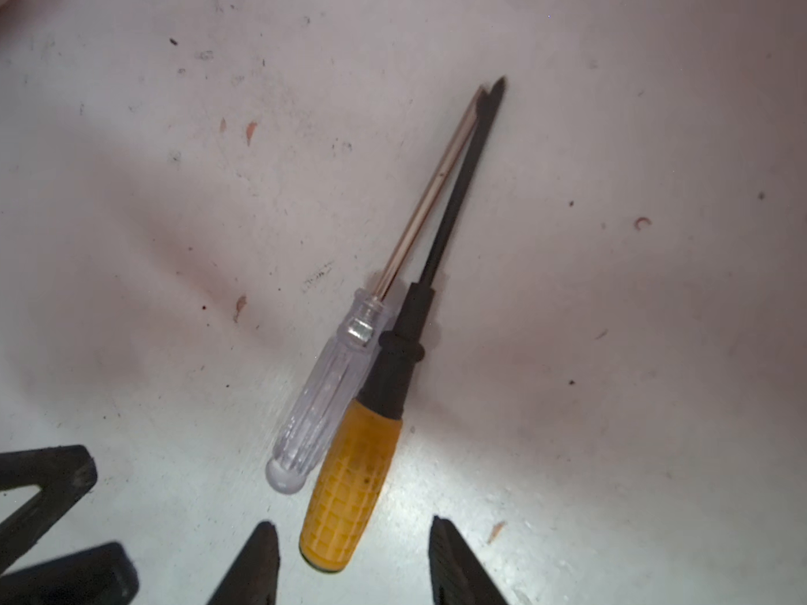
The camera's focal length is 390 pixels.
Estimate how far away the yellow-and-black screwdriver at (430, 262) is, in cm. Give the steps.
Physical size ≈ 16.2 cm
Endpoints: (318, 569), (497, 80)
Size in pixels = sqrt((497 - 318)^2 + (569 - 80)^2) = 521 px
Distance from the camera = focal length * physical size / size in pixels = 390 * 16.2 / 521 = 12.1 cm
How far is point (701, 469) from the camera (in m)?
0.118
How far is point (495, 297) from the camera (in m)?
0.130
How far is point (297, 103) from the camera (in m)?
0.144
